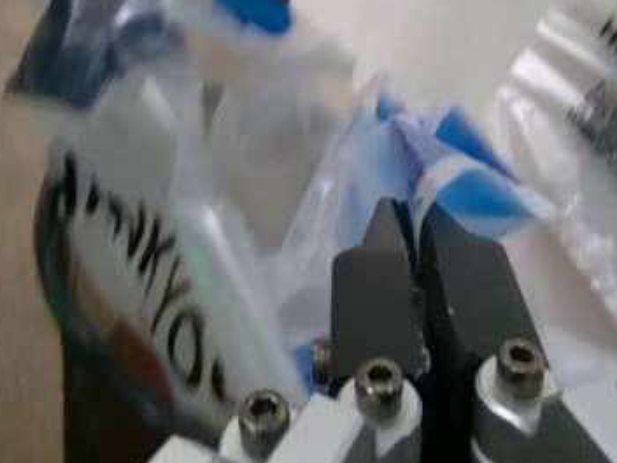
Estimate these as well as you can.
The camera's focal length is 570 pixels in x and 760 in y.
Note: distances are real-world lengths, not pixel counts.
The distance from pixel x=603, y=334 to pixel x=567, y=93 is 144 mm.
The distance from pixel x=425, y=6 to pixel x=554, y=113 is 262 mm.
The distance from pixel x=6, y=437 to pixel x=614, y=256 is 478 mm.
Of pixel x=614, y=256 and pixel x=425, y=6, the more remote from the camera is pixel x=425, y=6.
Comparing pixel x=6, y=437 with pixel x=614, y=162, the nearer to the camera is pixel x=614, y=162.
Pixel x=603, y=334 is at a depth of 413 mm.
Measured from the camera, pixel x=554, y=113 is 450 mm away.
